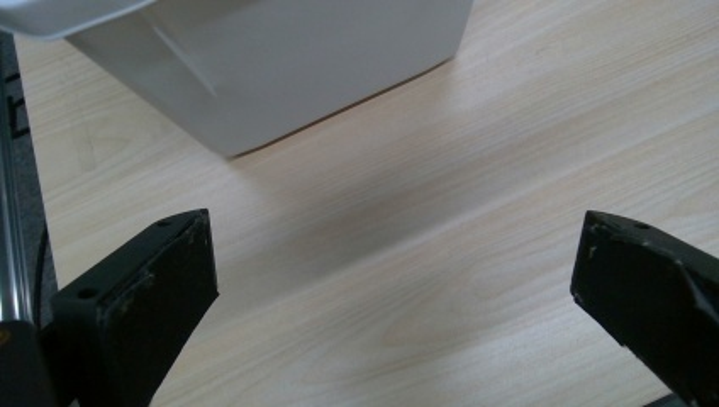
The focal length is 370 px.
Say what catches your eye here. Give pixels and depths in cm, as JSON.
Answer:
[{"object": "white tub", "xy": [273, 70], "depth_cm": 15.4}]

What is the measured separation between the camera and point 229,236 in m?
0.20

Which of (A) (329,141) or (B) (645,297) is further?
(A) (329,141)

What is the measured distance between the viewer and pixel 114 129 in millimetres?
226

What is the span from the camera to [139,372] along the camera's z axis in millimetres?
66

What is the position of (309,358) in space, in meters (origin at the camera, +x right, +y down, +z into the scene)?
(-0.025, 0.076, 0.181)

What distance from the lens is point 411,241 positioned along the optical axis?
191mm

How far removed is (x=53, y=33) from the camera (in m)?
0.10

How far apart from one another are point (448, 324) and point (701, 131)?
0.17 meters

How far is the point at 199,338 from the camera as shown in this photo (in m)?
0.19

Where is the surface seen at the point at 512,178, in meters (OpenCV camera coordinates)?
(0.081, -0.013, 0.195)

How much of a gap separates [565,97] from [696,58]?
0.07 metres

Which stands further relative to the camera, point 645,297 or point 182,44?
point 182,44

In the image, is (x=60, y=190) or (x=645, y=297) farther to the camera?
(x=60, y=190)

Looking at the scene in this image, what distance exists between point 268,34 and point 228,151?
8.1 centimetres

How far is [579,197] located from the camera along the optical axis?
0.19 m

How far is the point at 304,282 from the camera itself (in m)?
0.19

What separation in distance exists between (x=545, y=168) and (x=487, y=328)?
8.9cm
